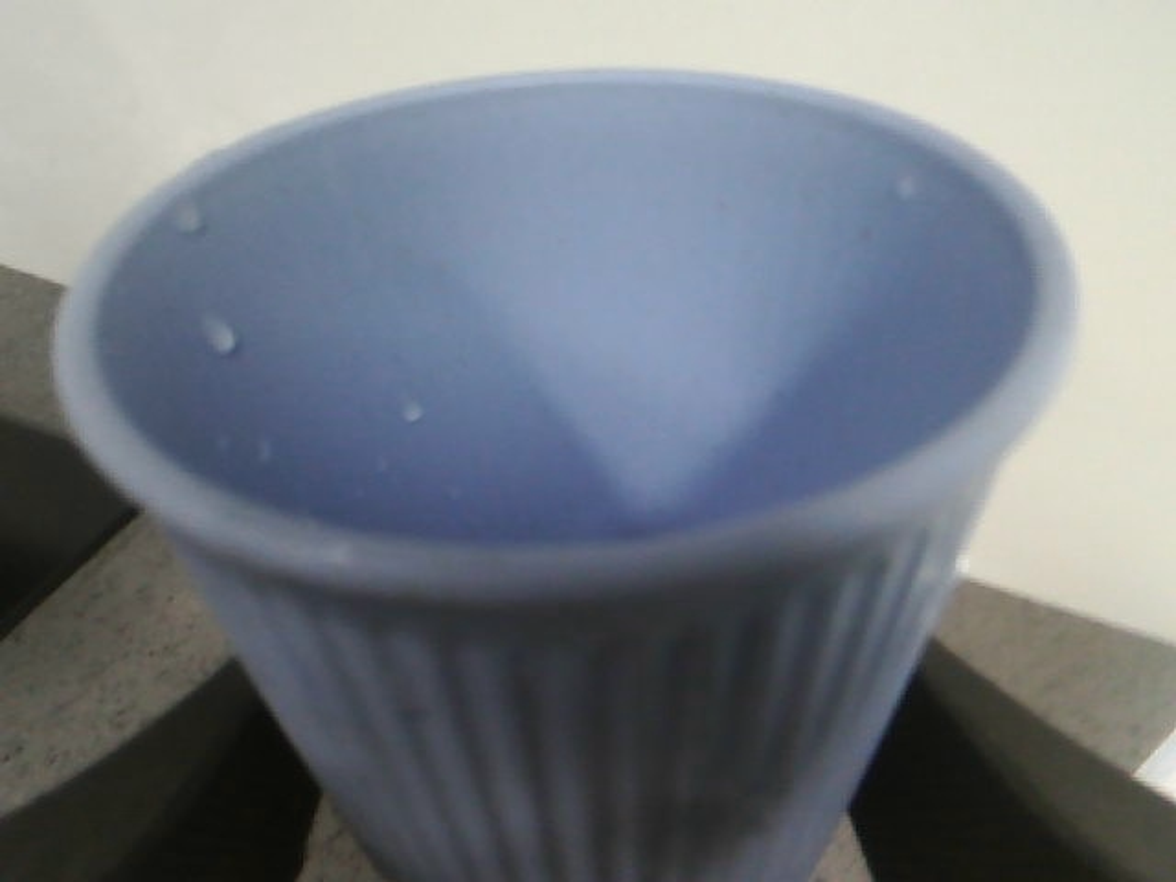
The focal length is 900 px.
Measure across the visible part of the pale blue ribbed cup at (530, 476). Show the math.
True span ≈ 5.8 cm
Edge pixels: (111, 476), (989, 476)
Span in pixels = 989 − 111 = 878 px
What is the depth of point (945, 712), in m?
0.08
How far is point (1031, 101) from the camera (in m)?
0.32
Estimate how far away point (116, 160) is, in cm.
43.7
